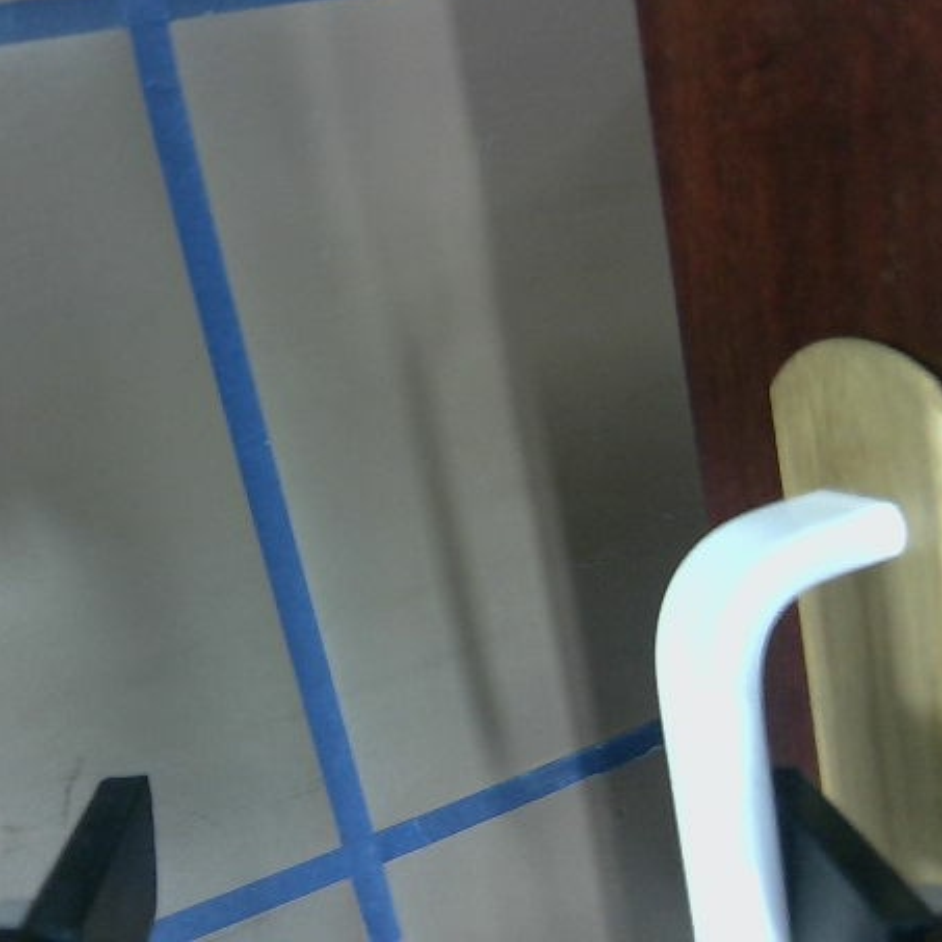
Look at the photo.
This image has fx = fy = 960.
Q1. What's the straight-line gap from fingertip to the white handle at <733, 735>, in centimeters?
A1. 5.1

